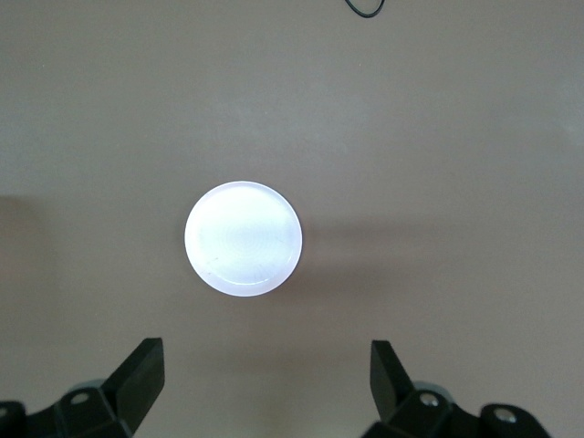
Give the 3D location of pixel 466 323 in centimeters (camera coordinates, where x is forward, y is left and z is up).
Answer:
(58.3, -28.7, -17.1)

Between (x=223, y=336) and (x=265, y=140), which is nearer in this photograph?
(x=265, y=140)

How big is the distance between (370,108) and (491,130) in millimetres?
193

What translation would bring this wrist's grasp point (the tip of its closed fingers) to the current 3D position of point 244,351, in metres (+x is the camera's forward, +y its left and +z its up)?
(0.432, 0.074, -0.163)

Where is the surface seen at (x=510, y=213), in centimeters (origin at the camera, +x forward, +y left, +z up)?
(56.1, -34.6, 1.2)

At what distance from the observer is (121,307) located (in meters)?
0.591

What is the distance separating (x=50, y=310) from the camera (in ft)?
1.944

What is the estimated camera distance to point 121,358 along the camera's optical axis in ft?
1.972

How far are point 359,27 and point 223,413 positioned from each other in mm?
671

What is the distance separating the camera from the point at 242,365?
0.599 meters

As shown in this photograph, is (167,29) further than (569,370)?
No

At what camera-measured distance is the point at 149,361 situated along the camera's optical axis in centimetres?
13.5

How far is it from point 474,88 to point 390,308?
14.64 inches

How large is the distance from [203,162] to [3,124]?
324 mm

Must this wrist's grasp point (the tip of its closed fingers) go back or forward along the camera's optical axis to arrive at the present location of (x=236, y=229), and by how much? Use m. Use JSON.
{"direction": "forward", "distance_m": 0.408}

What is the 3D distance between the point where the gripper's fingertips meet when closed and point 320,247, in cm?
41.4

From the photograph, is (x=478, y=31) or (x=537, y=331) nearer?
(x=478, y=31)

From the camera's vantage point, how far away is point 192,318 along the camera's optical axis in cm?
59.1

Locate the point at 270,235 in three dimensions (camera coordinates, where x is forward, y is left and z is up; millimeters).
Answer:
(572, 38, -25)

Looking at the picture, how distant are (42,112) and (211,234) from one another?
0.326 m

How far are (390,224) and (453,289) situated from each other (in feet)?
0.500

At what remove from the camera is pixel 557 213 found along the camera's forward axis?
0.561 m

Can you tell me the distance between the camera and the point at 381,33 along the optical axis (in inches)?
20.84

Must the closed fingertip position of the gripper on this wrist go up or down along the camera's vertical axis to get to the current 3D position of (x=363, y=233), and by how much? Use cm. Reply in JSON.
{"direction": "up", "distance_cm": 3.9}

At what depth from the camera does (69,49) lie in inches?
21.20
